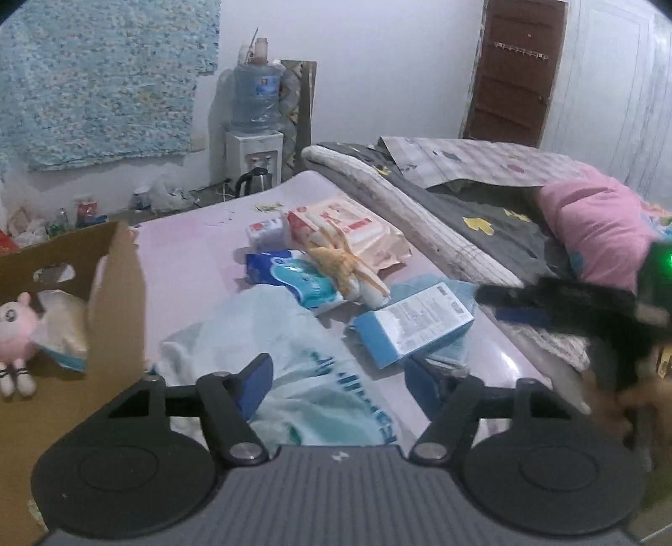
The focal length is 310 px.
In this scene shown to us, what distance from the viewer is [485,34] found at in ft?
6.082

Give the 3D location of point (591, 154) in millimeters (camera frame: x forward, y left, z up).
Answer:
(1621, -1884, 976)

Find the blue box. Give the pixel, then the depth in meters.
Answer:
(414, 327), 0.347 meters

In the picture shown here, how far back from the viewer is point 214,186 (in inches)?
67.35

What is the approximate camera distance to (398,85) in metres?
1.913

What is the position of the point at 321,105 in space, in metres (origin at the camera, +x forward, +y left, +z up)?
(1.744, 0.117, 1.133)

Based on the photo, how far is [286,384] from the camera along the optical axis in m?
0.203

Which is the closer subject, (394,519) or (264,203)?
(394,519)

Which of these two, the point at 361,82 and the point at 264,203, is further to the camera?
the point at 361,82

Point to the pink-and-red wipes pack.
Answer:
[349, 228]

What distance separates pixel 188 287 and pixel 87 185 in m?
1.574

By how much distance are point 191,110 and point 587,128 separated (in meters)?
2.687

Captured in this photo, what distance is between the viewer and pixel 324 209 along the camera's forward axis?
1.612 feet

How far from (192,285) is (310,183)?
369 millimetres

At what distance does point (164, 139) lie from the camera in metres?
1.390

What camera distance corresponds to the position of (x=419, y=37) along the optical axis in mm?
1717

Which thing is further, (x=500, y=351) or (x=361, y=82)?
(x=361, y=82)

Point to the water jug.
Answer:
[256, 94]

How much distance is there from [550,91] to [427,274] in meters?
2.447

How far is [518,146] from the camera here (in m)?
0.933
